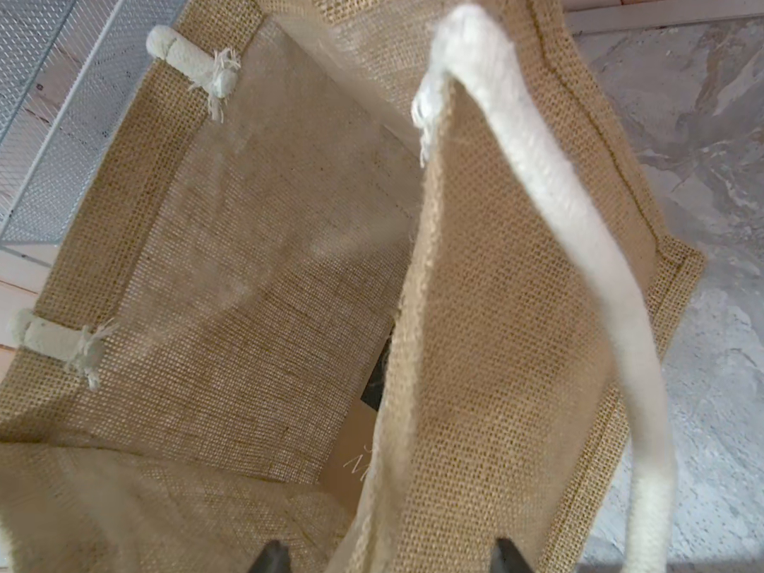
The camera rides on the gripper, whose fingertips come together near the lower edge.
- My fingers vs the canvas bag seen at 265,240: how far apart, left to right?
- 70 millimeters to the left.
- What is the forward (approach-axis) distance from the jaw tips to the canvas bag seen at 265,240?
- About 179 millimeters.
